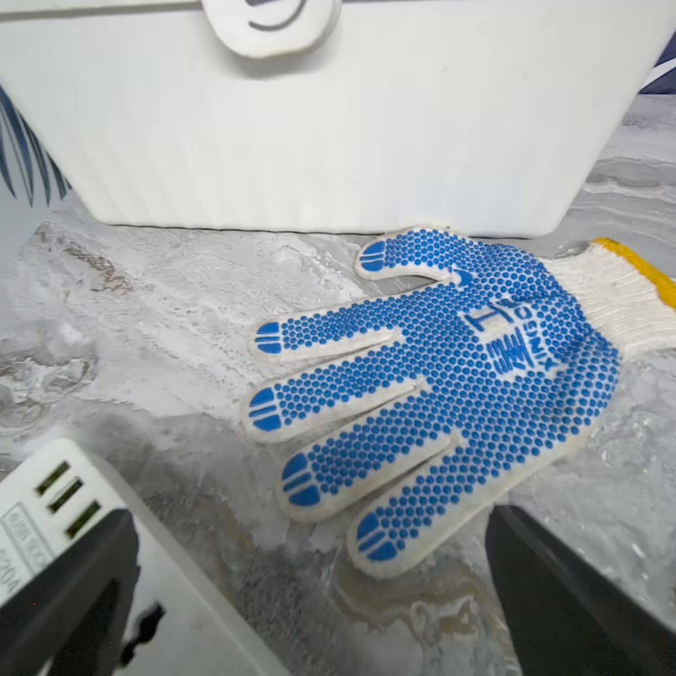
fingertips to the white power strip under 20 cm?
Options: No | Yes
Yes

